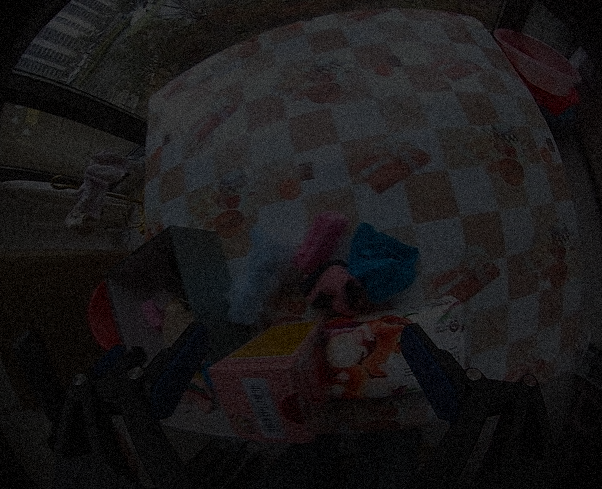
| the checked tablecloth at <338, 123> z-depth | 27.8 centimetres |
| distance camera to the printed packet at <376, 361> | 20.8 centimetres |
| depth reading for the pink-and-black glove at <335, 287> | 22.7 centimetres |
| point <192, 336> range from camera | 9.2 centimetres |
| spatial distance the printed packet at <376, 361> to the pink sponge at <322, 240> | 13.6 centimetres |
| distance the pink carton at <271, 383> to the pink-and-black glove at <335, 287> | 11.3 centimetres |
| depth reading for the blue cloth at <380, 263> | 20.9 centimetres |
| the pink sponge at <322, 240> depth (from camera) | 23.7 centimetres |
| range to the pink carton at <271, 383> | 14.8 centimetres |
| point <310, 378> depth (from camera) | 17.2 centimetres |
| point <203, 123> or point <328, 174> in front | point <328, 174> |
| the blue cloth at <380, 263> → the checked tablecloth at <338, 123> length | 20.1 centimetres |
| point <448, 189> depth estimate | 24.3 centimetres |
